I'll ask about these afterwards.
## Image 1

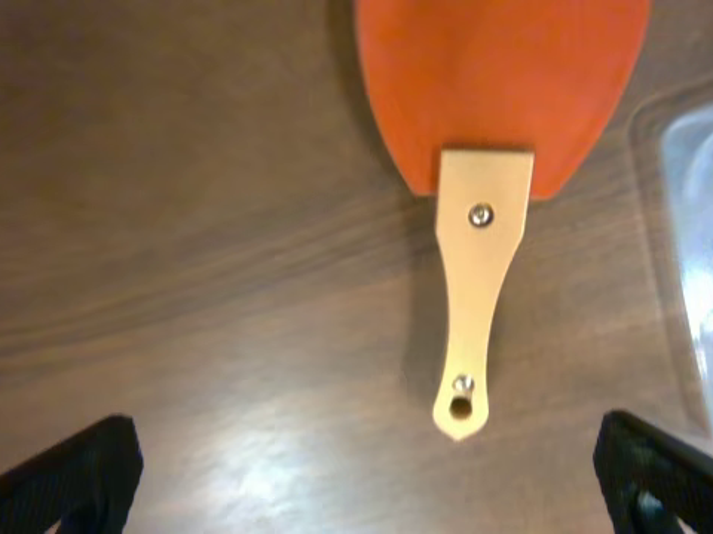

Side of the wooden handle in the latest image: right.
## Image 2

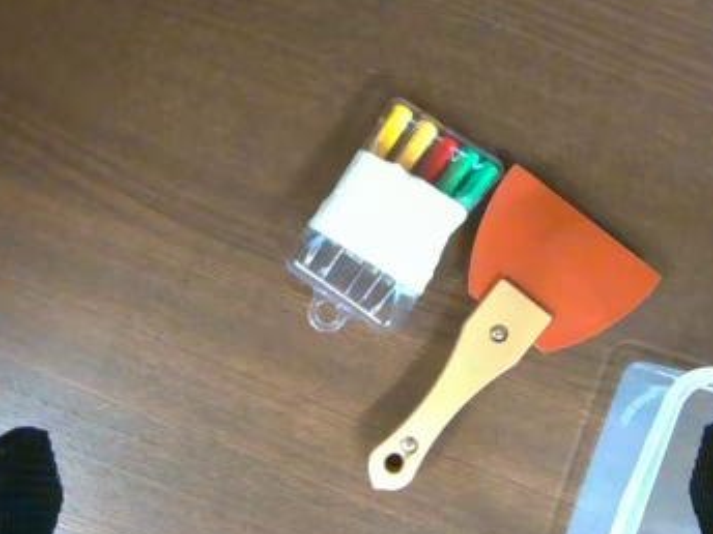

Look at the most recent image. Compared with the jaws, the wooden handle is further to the right in the image.
